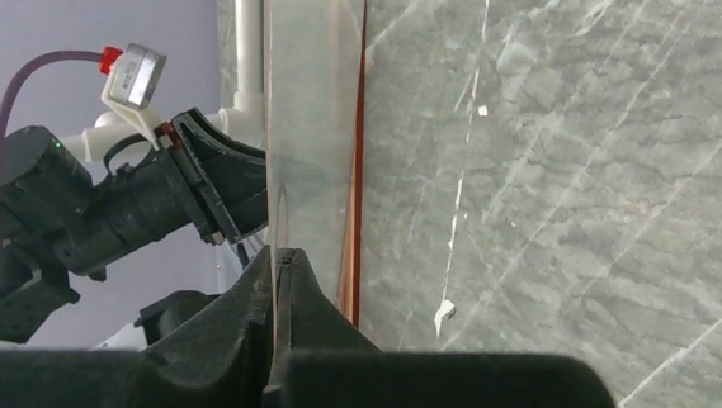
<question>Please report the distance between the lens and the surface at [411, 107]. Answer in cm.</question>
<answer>34.9 cm</answer>
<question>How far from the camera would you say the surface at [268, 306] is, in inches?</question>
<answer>3.9 in</answer>
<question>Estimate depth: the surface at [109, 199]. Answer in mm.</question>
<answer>386 mm</answer>
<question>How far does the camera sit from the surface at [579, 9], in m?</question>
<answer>0.234 m</answer>
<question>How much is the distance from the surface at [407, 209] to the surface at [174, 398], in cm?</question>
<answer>33.4 cm</answer>
